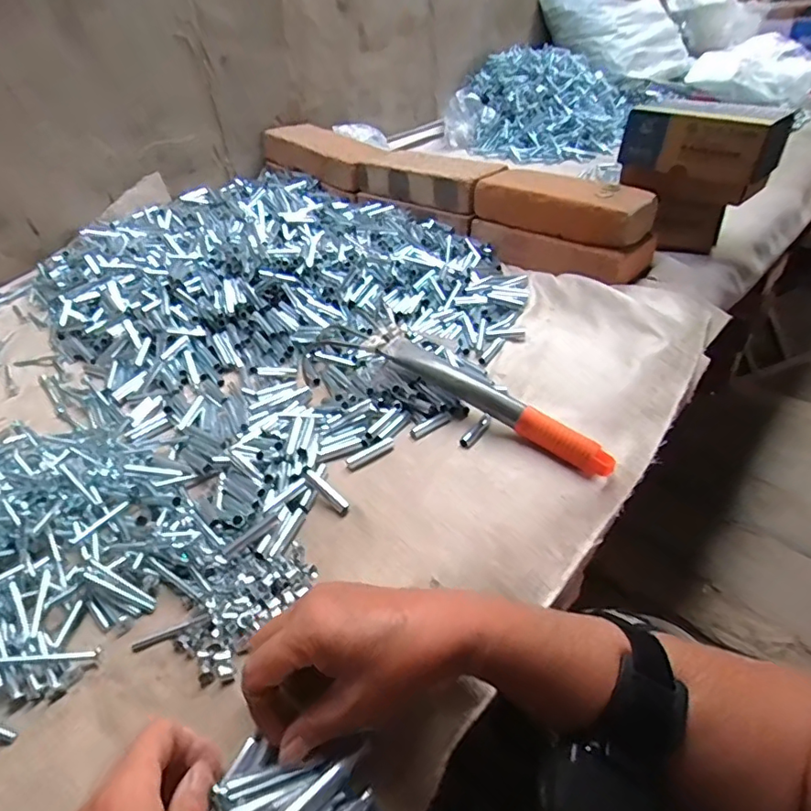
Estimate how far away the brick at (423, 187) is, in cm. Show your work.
Edge pixels: (359, 187), (505, 166)
Physical span ≈ 24.0 cm
Span in pixels = √((505 − 359)² + (187 − 166)²) = 148 px
Focal length ≈ 540 px
Distance from the camera = focal length × physical span / span in pixels = 540 × 24.0 / 148 = 87.6 cm
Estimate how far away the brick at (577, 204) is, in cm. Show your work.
Edge pixels: (474, 191), (654, 223)
Physical span ≈ 25.1 cm
Span in pixels = √((654 − 474)² + (223 − 191)²) = 183 px
Distance from the camera = focal length × physical span / span in pixels = 540 × 25.1 / 183 = 74.1 cm
